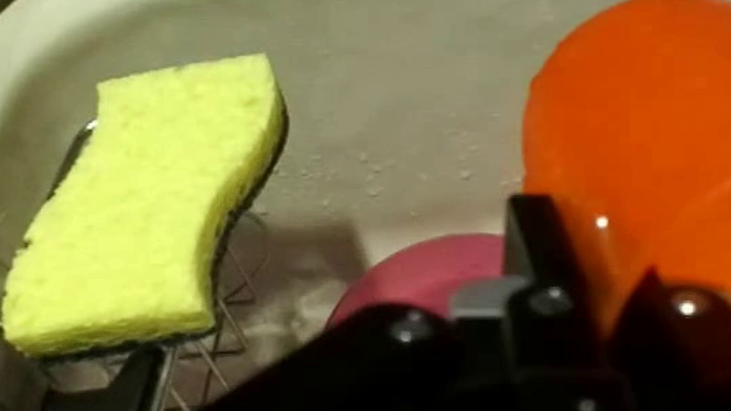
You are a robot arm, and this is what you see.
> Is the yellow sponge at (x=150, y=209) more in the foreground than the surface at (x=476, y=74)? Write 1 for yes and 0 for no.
1
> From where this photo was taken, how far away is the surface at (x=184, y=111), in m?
0.358 meters
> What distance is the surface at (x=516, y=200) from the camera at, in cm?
16.5 centimeters
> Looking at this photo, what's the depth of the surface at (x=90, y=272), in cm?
31.7 centimeters
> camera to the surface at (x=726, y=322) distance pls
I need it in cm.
12.4 centimeters
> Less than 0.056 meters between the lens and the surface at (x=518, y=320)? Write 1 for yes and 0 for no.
0
